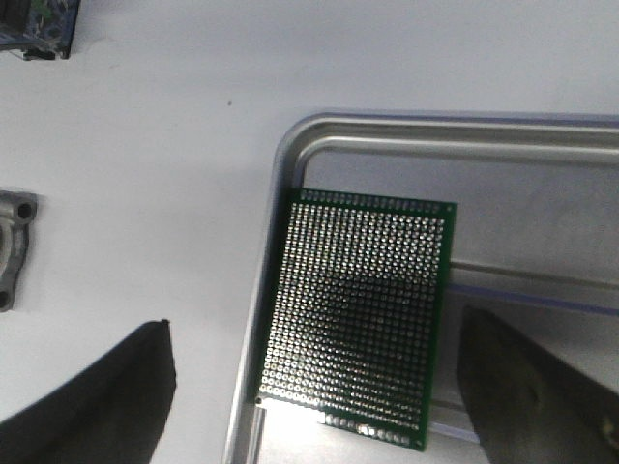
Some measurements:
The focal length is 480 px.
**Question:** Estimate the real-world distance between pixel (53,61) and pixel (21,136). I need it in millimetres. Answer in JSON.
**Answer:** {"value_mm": 41}

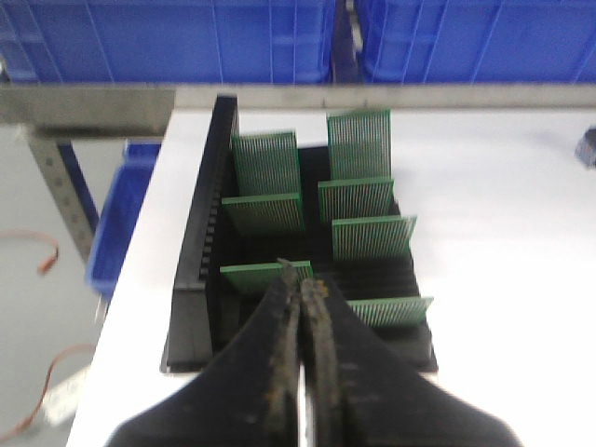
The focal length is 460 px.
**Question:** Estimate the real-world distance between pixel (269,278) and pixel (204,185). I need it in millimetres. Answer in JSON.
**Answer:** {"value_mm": 93}

